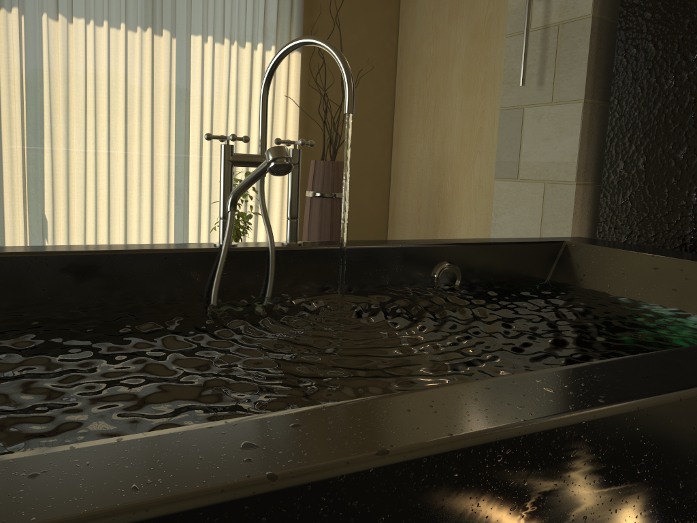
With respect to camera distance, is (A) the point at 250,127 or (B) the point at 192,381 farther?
(A) the point at 250,127

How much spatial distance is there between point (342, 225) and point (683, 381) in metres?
0.78

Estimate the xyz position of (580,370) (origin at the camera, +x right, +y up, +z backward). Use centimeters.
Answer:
(22, -11, -58)

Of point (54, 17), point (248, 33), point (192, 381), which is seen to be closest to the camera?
point (192, 381)

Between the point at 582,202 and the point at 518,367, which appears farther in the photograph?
the point at 582,202

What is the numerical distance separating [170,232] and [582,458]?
316 cm

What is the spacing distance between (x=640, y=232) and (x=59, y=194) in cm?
271

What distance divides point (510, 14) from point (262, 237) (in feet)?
6.18

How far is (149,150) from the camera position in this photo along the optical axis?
3.31 m

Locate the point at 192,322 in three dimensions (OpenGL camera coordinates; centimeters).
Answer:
(-29, -13, -114)

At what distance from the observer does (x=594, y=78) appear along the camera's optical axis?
2286mm

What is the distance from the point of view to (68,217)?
10.3 ft

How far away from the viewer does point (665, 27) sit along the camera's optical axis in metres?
2.00

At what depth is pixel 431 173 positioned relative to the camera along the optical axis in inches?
145

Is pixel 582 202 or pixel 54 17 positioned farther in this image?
pixel 54 17

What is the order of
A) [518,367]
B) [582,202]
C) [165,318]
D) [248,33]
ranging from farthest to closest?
[248,33]
[582,202]
[165,318]
[518,367]

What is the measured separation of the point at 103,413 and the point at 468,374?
0.52 m

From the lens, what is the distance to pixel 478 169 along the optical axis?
130 inches

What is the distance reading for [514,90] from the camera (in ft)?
8.51

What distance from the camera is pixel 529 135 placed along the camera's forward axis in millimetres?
2522

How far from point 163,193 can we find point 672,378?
314cm

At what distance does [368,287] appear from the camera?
1516 millimetres

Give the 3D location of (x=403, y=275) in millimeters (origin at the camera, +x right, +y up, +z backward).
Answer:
(142, -60, -1559)
